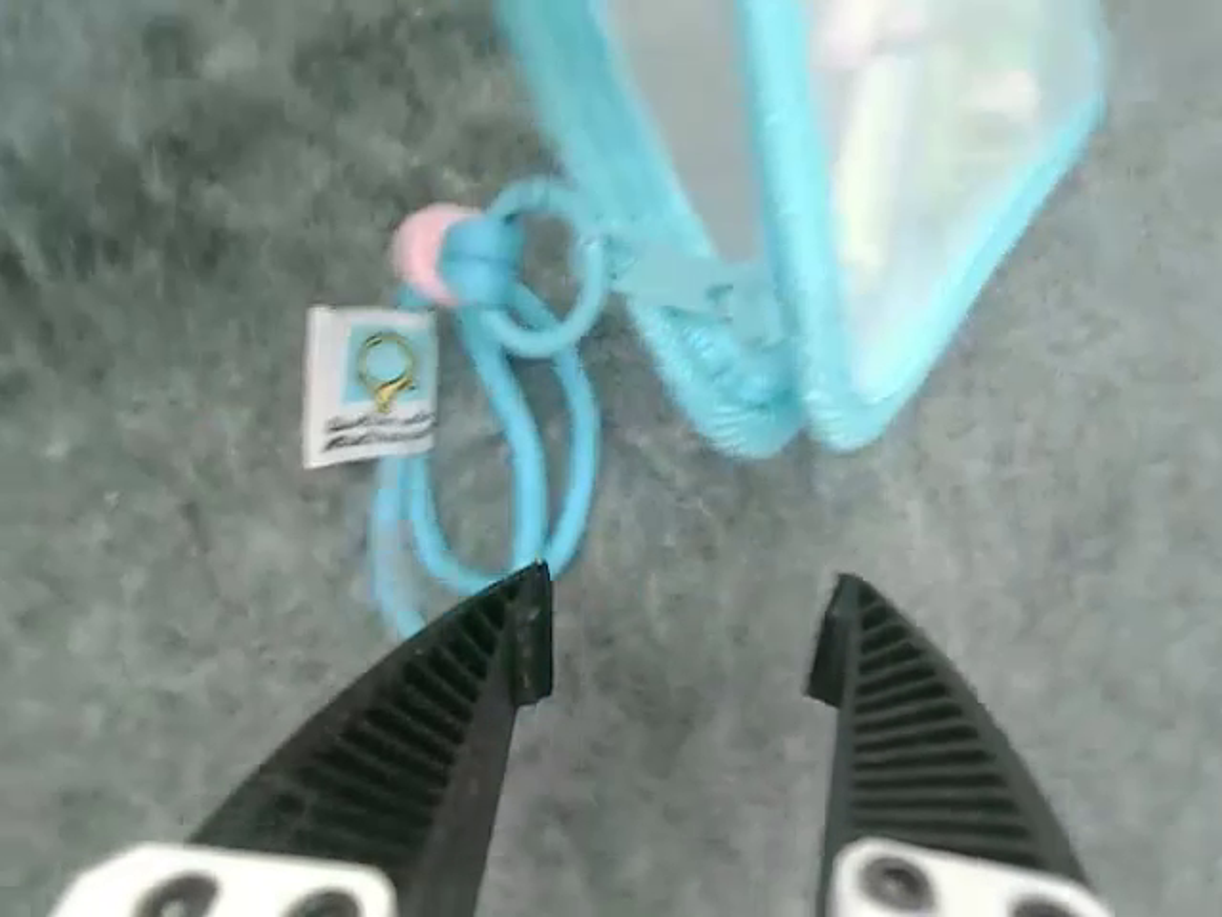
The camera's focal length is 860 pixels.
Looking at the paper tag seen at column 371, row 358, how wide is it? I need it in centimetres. 2.5 centimeters
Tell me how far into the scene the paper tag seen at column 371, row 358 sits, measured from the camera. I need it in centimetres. 17.6 centimeters
